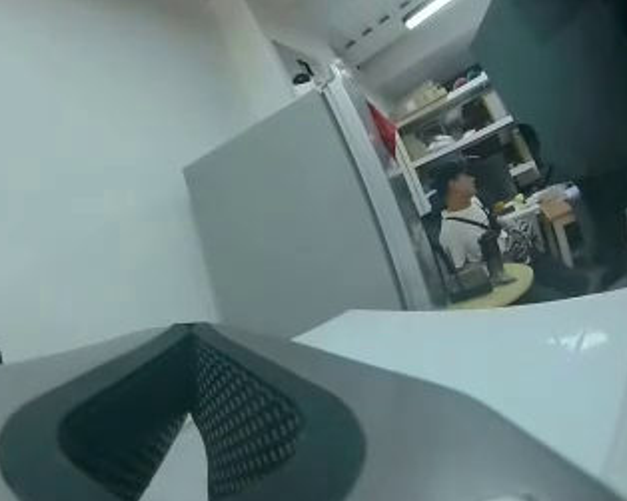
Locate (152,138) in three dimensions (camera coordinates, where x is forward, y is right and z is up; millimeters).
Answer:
(940, -574, 403)

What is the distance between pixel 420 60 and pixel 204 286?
11.609 ft

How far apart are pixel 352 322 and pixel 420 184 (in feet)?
9.238

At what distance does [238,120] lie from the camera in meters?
1.359

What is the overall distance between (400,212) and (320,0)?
102.45 inches

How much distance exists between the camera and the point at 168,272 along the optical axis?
901 millimetres

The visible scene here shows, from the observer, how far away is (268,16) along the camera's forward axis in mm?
1459

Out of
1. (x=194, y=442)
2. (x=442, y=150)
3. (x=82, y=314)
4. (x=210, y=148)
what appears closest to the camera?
(x=194, y=442)

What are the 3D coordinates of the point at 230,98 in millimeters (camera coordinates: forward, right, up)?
(1357, -384, 762)

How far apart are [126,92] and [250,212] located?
0.715m

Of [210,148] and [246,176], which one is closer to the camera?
[246,176]

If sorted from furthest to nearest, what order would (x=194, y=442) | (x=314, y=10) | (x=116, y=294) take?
(x=314, y=10)
(x=116, y=294)
(x=194, y=442)

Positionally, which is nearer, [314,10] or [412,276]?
[412,276]

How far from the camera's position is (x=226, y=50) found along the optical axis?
4.703 feet

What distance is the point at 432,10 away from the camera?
7.355ft

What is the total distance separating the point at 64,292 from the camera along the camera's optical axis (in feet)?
2.060

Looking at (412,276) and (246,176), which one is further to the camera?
(246,176)

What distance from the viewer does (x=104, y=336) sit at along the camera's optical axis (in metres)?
0.698

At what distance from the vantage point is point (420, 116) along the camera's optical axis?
3.036 metres

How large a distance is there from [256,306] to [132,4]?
4.931ft

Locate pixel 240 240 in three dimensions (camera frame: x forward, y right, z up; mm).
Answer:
(818, -194, 24)

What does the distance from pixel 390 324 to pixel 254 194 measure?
1.549ft

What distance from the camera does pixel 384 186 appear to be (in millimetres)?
650
